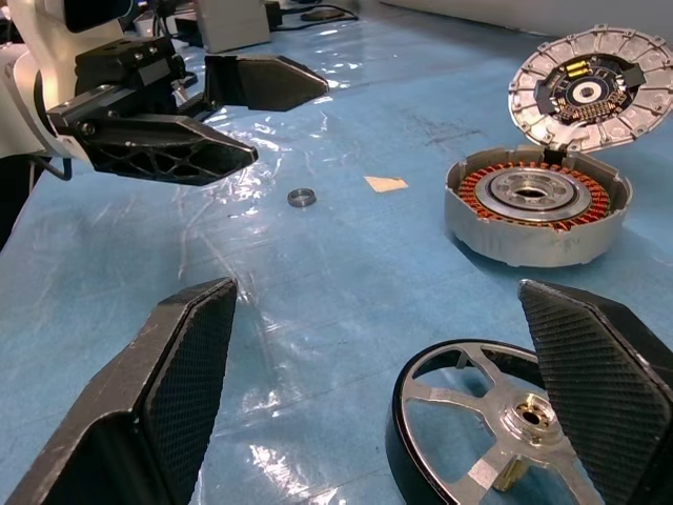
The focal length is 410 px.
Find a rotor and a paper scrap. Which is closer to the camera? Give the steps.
Rotor: at (494, 420), depth ~ 13.0 cm
Paper scrap: at (387, 182), depth ~ 31.6 cm
Depths: 13.0 < 31.6
Answer: rotor
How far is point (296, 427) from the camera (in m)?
0.170
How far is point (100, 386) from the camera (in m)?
0.062
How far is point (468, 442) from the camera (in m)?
0.154
